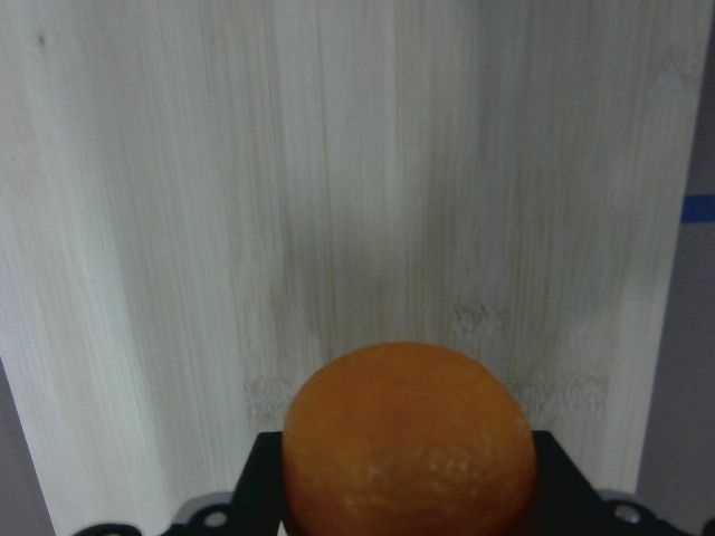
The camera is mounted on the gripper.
Guess how far the spot at pixel (467,391) is from the lens. (Unit: centimetres) Leave out the unit. 13.3
Is the camera closer to the spot at pixel (29,45) than to the spot at pixel (222,423)? yes
Camera-to-spot at pixel (8,174) range, in centimetres? Leave out the unit. 18.2
If I drew a straight line from the spot at pixel (222,423) to the spot at pixel (611,61), how long would it be, in centimetres? Leave out the unit. 19.3
depth from camera for the spot at pixel (630,154)
(Unit: centimetres) Leave out the unit. 17.1
I'd like to know the distance between the spot at pixel (29,45) and the spot at pixel (467,391). (Unit: centimetres) Leave out the unit. 17.3
